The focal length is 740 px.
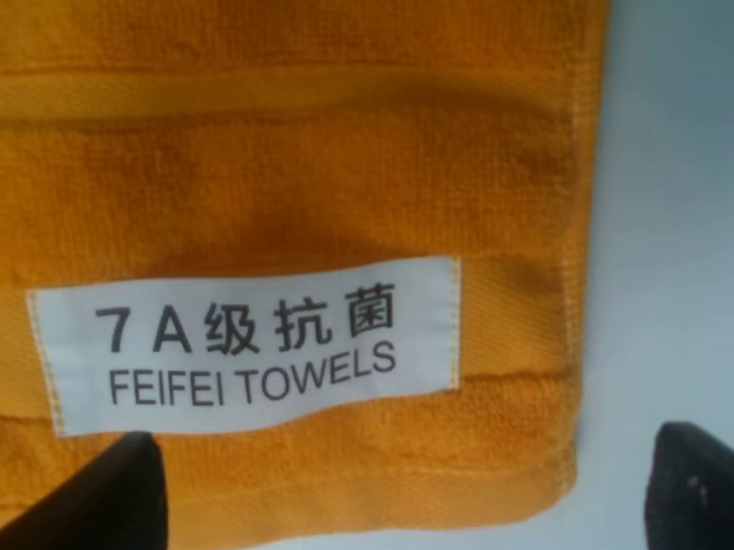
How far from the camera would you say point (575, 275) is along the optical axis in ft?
0.521

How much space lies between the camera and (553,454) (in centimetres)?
16.8

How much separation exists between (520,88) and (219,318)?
0.075 m

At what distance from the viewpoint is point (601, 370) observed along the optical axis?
0.564 ft

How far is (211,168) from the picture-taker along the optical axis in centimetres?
14.3

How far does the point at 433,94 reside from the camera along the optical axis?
0.145 metres

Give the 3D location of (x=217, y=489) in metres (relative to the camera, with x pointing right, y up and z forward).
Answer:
(-0.031, -0.045, 0.157)

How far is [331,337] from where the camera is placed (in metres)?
0.152

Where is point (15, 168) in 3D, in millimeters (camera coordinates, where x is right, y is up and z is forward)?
(-67, 20, 142)

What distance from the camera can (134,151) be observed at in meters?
0.141

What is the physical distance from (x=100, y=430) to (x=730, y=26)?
0.154 meters

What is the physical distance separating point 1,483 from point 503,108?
0.128 meters

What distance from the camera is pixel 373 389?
158 mm

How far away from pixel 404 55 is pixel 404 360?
0.204 ft

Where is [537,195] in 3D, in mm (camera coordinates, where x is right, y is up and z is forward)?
(34, 16, 149)

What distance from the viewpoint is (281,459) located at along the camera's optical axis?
0.514 feet

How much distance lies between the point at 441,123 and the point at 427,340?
0.147 ft

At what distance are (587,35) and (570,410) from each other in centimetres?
7.9
